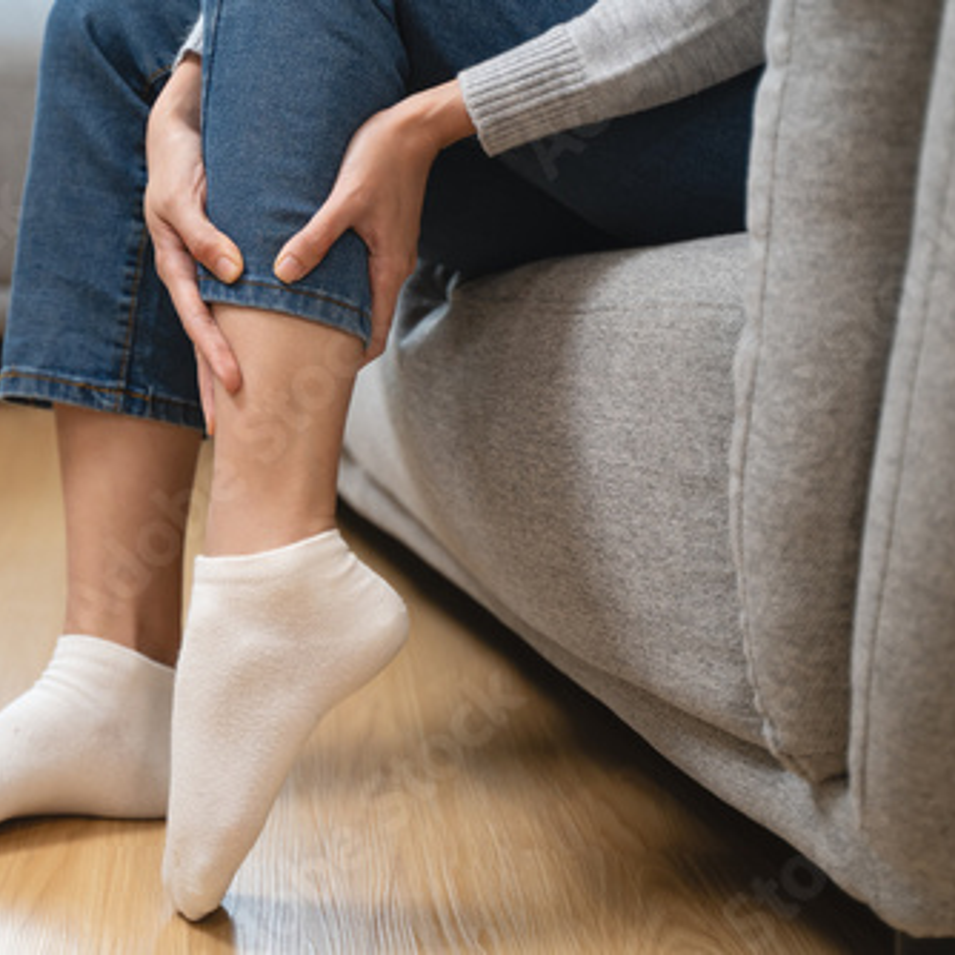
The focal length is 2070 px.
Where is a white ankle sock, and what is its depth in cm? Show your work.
Location: (261, 693)
Endpoints: (170, 896), (335, 533)
Span in pixels = sqrt((335 - 170)**2 + (896 - 533)**2) = 399 px
Real span ~ 22.0 cm
Depth = focal length * real span / span in pixels = 2070 * 22.0 / 399 = 114.1 cm
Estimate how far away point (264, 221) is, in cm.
111.1
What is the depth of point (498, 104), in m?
1.135
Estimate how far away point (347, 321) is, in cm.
112.4
